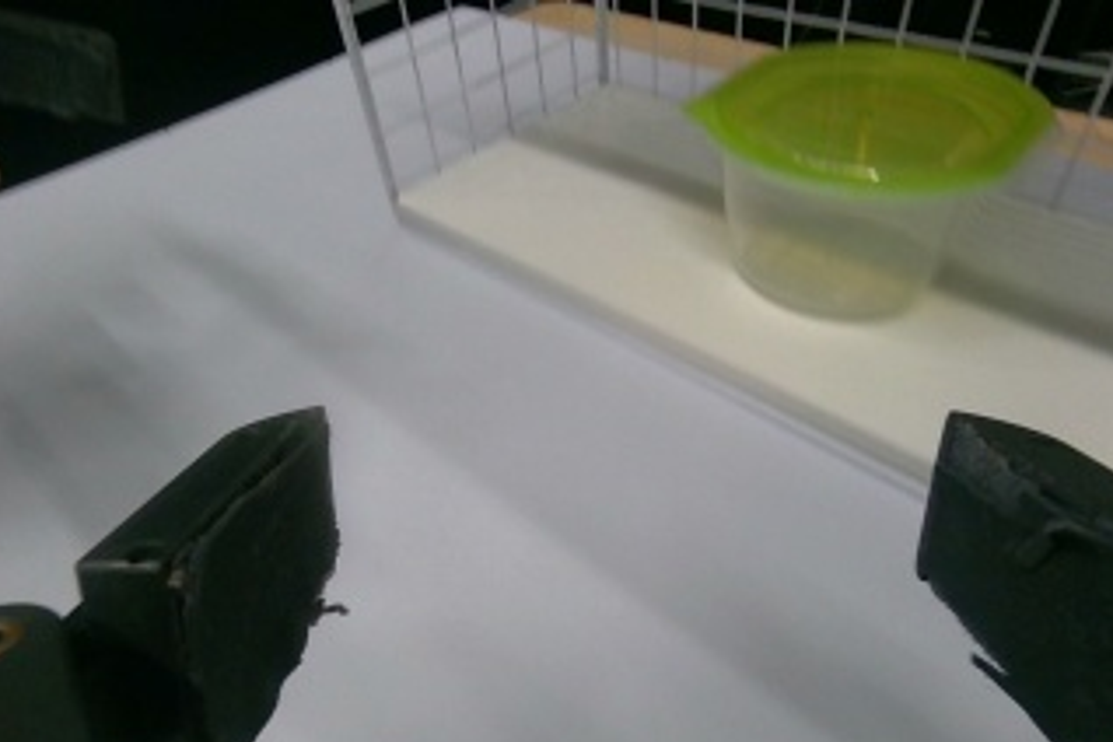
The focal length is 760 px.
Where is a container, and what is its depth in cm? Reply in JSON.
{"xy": [869, 131], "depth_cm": 25.2}
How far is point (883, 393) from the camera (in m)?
0.244
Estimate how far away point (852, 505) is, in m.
0.231
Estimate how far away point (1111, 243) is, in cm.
28.6
